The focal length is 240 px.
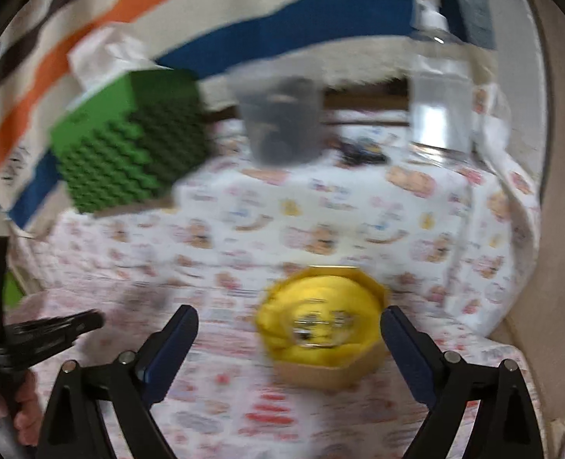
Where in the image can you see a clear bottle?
(439,88)

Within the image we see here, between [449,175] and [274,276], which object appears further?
[274,276]

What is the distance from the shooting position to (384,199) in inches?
7.44

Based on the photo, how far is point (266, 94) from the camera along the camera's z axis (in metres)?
0.182

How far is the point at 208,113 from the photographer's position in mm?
285

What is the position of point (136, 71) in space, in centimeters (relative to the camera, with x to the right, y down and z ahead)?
(-13.3, -14.5, 14.8)

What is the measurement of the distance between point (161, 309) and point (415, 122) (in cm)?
37.2

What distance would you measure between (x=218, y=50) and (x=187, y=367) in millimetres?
358

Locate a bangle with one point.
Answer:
[323, 324]

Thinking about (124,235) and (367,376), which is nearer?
(367,376)

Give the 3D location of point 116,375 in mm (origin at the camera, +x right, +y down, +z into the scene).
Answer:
(-55, 46, 52)

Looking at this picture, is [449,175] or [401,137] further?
[401,137]

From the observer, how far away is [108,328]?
0.234 m

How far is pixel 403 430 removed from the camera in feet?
0.369

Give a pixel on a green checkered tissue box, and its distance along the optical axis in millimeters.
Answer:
(129, 150), 181 millimeters

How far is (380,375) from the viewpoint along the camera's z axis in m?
0.161

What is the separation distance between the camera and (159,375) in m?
0.061

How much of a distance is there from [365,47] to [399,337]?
0.838 ft

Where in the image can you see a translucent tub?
(284,119)

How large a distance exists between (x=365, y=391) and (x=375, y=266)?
12.9 cm

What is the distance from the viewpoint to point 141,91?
16.2 centimetres
